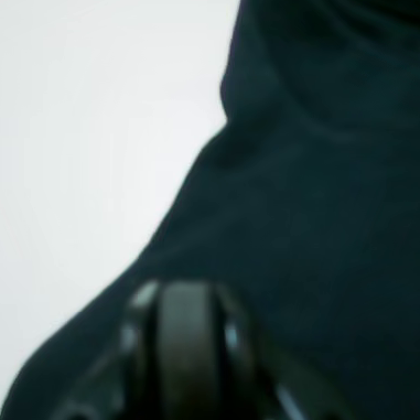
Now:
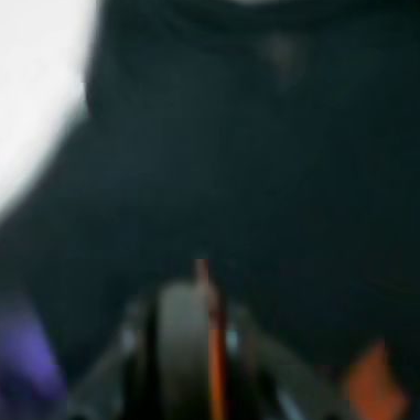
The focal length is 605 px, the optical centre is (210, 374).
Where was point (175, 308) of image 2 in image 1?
on the gripper
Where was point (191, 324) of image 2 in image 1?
on the gripper
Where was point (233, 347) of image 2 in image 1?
on the gripper
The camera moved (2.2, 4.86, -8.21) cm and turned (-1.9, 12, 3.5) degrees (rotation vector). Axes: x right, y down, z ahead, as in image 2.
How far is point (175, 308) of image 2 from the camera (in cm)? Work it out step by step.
Match in image 1: it moves with the camera, so can't triangulate
Estimated depth: about 10.5 cm
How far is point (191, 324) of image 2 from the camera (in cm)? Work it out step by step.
Match in image 1: it moves with the camera, so can't triangulate
Estimated depth: about 10.2 cm
